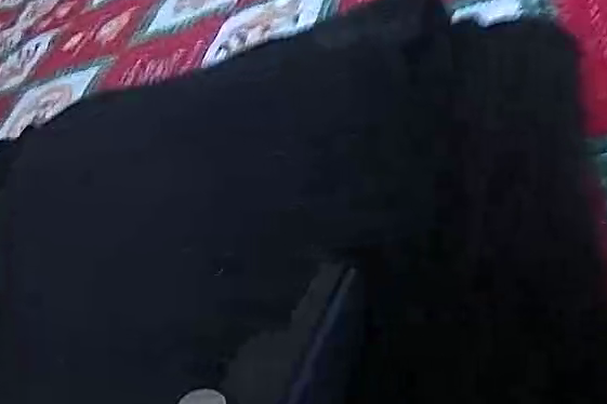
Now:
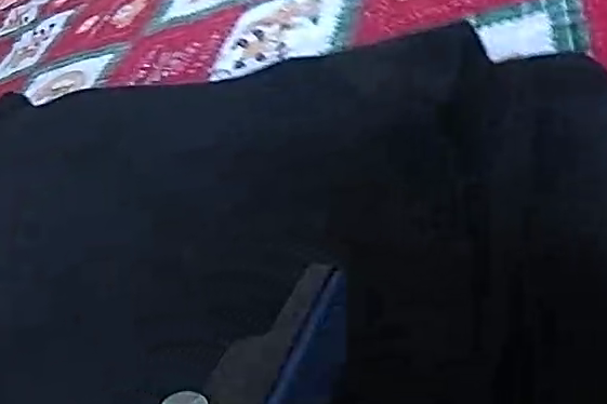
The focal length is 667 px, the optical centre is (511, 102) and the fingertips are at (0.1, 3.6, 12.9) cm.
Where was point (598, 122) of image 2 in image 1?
[565, 80]
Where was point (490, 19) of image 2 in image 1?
[463, 4]
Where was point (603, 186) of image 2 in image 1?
[573, 138]
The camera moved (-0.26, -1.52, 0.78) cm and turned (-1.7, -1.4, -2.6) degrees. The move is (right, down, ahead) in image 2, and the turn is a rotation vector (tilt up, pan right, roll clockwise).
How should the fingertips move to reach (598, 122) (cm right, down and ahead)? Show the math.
In image 1: (565, 80)
Lens distortion: small
Corrected for the turn = (565, 80) rotated by (1.7, 1.4, 2.6) degrees = (583, 63)
Parallax in y = 63 − 122 = -59 px
Pixels from centre = 63 − 102 = -39 px
Depth = (focal length × move down − pixels from centre × move ahead) / parallax = (667 × (-1.52) − (-39) × 0.78) / (-59) = (-1013.84 − (-30.42)) / (-59) = -983.42 / (-59) = 16.7 cm
Right of the camera = (x − centre x) × depth / focal length = (598 − 511) × 16.7 / 667 = 2.2 cm
Down from the camera = (y − centre y) × depth / focal length = (122 − 102) × 16.7 / 667 = 0.5 cm
From the fingertips = (right, down, depth) − fingertips = (2.2, 0.5, 16.7) − (0.1, 3.6, 12.9) = (2.1, -3.1, 3.8) cm
Between the fingers? no
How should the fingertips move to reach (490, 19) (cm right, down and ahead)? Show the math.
In image 1: (463, 4)
Lens distortion: small
Corrected for the turn = (463, 4) rotated by (1.7, 1.4, 2.6) degrees = (484, -18)
Parallax in y = -18 − 19 = -37 px
Pixels from centre = -18 − 102 = -120 px
Depth = (focal length × move down − pixels from centre × move ahead) / parallax = (667 × (-1.52) − (-120) × 0.78) / (-37) = (-1013.84 − (-93.6)) / (-37) = -920.24 / (-37) = 24.9 cm
Right of the camera = (x − centre x) × depth / focal length = (490 − 511) × 24.9 / 667 = -0.8 cm
Down from the camera = (y − centre y) × depth / focal length = (19 − 102) × 24.9 / 667 = -3.1 cm
From the fingertips = (right, down, depth) − fingertips = (-0.8, -3.1, 24.9) − (0.1, 3.6, 12.9) = (-0.9, -6.7, 12.0) cm
Between the fingers? no
